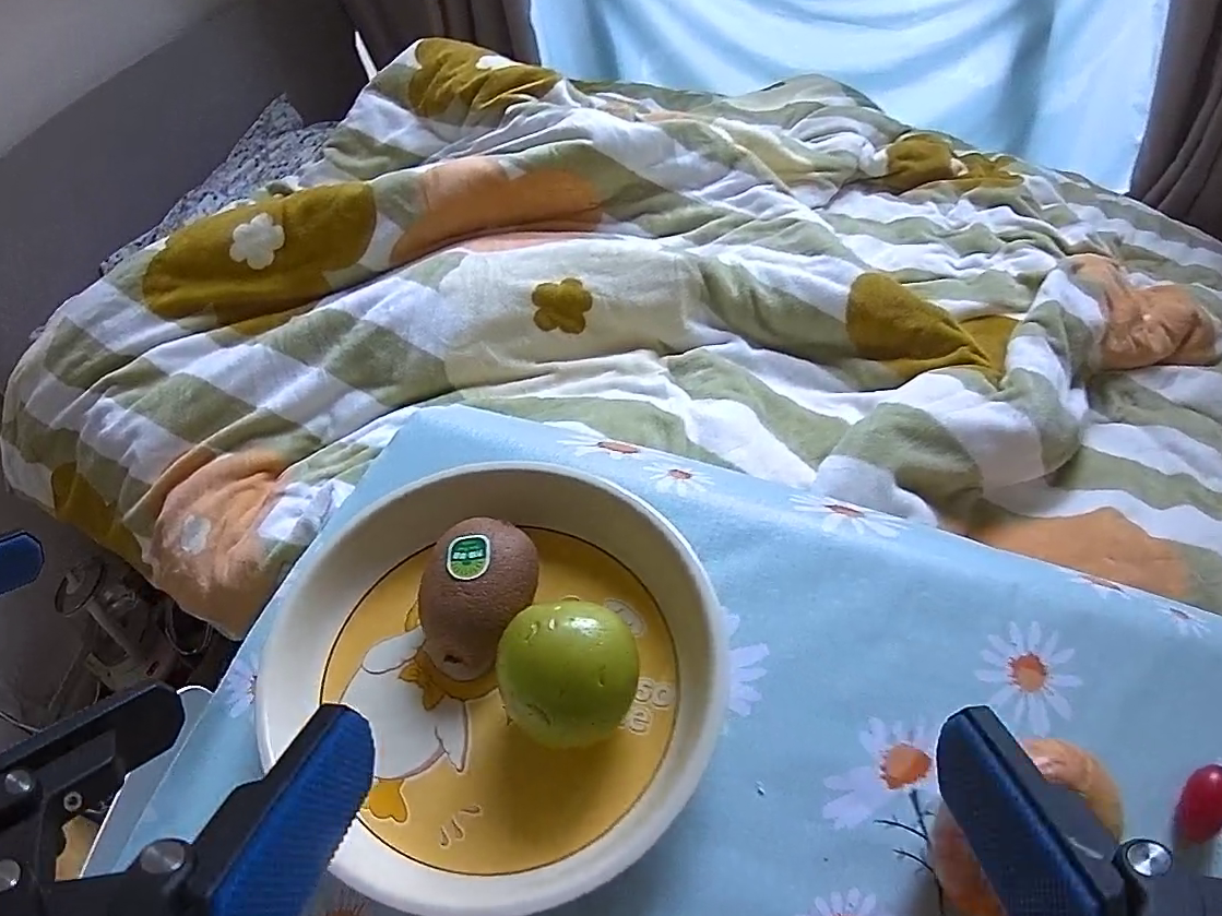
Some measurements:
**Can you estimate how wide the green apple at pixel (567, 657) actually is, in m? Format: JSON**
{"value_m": 0.051}

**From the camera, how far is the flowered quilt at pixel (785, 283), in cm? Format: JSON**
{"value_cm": 65.7}

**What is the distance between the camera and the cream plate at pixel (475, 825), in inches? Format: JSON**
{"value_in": 9.5}

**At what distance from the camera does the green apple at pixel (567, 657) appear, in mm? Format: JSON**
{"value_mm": 228}

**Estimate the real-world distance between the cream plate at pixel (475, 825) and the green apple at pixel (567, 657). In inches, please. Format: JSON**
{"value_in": 3.3}

